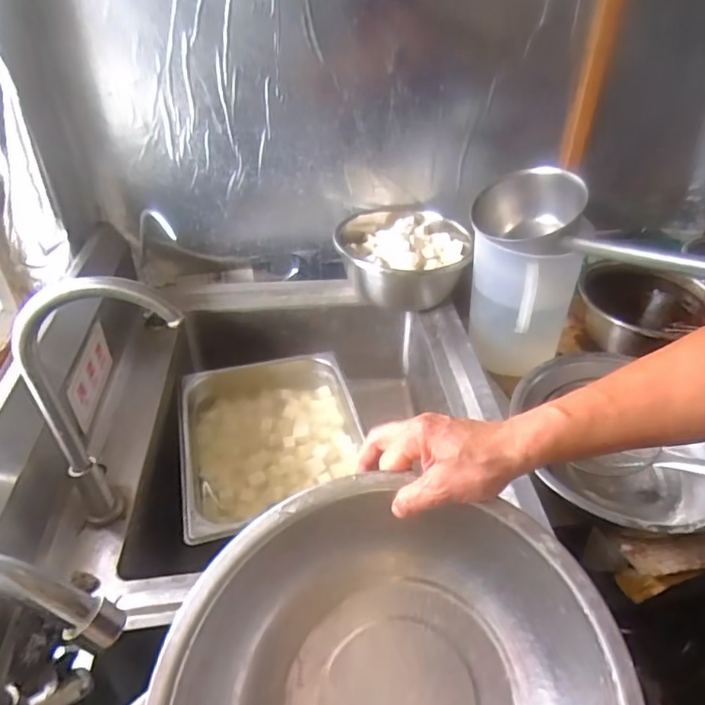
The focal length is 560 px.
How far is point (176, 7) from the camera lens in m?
0.838

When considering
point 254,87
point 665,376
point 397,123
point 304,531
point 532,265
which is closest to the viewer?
point 665,376

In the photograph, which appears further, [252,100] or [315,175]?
[315,175]

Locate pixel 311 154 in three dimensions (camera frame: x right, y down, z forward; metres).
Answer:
(-0.072, -0.359, 1.005)

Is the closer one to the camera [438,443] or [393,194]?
[438,443]

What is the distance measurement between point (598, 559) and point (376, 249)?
62.3cm

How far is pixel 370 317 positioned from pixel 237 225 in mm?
309

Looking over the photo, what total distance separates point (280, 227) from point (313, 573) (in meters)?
0.756

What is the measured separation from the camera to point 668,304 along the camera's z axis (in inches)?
41.92

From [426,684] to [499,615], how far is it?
83 mm

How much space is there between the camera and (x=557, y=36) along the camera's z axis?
3.547 ft

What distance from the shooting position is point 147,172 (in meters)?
0.993

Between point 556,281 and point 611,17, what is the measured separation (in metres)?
0.525

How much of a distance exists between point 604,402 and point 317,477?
20.12 inches

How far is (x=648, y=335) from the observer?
0.925m

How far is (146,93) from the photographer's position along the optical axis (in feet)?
2.974

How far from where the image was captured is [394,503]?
47.6cm

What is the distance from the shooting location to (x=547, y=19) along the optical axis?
3.358 ft

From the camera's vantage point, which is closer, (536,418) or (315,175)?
(536,418)

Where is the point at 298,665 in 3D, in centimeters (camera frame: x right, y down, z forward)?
(-4.4, 26.7, 50.4)

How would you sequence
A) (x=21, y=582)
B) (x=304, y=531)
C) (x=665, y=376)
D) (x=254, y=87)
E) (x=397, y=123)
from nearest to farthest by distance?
1. (x=21, y=582)
2. (x=665, y=376)
3. (x=304, y=531)
4. (x=254, y=87)
5. (x=397, y=123)

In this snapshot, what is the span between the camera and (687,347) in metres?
0.422

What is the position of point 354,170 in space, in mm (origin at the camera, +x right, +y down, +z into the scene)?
(5, -343, 1040)
